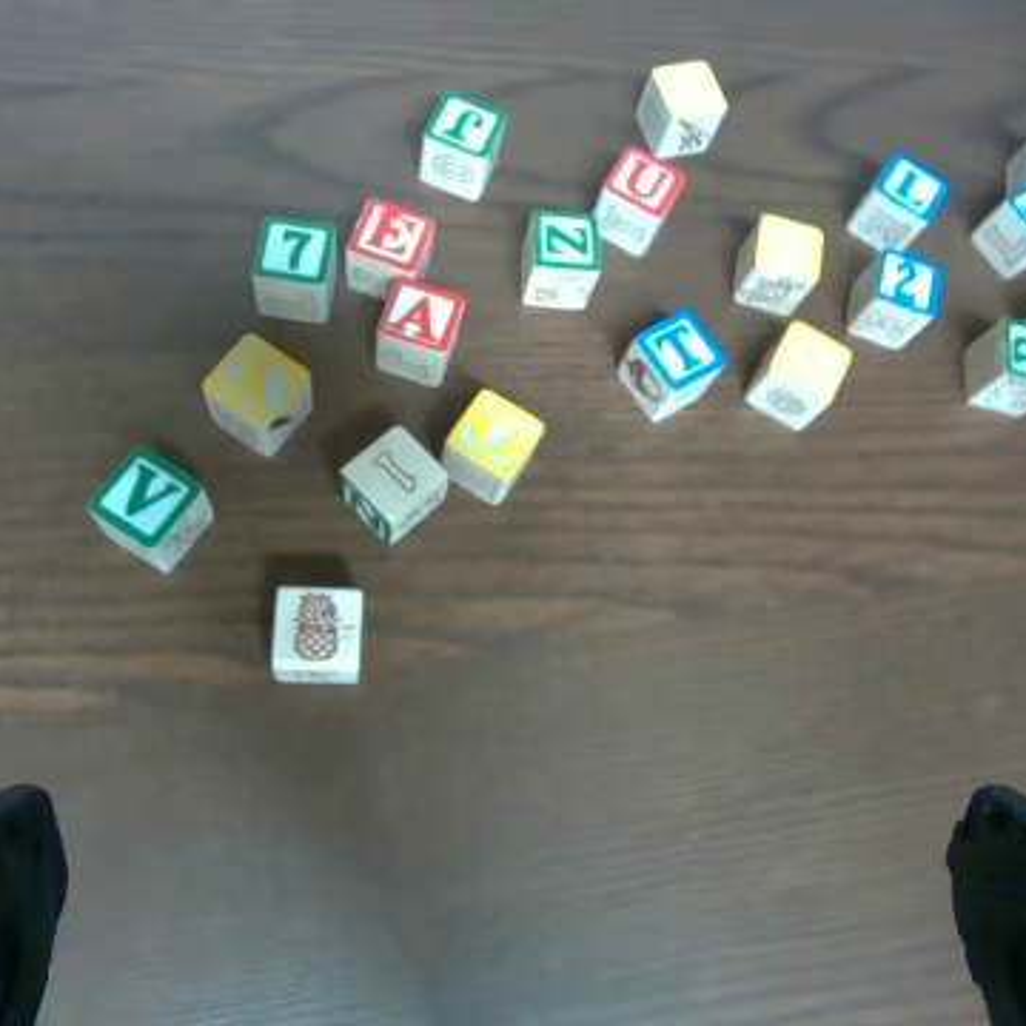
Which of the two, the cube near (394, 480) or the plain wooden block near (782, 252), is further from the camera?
The plain wooden block.
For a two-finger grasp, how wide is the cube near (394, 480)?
1.3 in.
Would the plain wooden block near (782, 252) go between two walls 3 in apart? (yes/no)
Yes.
